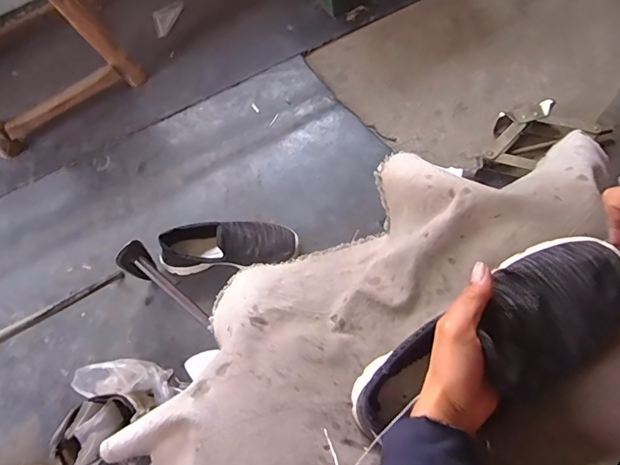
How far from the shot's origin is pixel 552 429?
0.398 m

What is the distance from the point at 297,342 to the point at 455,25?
911 millimetres

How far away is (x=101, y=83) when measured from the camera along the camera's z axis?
106.1 centimetres

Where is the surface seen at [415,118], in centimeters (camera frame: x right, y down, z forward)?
(22.8, -24.8, 99.4)

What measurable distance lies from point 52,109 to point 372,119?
0.704 meters

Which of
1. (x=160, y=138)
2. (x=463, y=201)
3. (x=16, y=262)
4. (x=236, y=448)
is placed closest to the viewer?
(x=236, y=448)

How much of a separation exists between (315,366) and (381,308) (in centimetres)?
11.1

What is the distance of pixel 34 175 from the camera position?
98.9cm

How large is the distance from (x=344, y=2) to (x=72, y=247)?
82.5cm

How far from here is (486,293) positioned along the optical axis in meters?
0.362

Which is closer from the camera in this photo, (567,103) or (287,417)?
(287,417)

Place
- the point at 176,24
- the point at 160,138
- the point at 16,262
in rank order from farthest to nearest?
the point at 176,24 → the point at 160,138 → the point at 16,262

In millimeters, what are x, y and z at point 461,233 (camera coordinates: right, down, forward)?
(152, 1, 461)

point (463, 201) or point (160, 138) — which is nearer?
point (463, 201)

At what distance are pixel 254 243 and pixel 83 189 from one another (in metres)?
0.407

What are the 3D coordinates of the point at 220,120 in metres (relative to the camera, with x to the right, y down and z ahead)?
(-0.200, -0.249, 1.033)

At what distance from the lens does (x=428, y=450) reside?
33.4 cm

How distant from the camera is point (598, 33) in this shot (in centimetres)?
99.4

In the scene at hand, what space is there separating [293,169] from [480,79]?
463 mm

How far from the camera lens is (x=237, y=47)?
1.105m

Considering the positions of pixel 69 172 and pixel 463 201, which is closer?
pixel 463 201

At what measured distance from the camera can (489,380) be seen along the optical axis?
0.355 m

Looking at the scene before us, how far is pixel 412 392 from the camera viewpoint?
0.433 metres
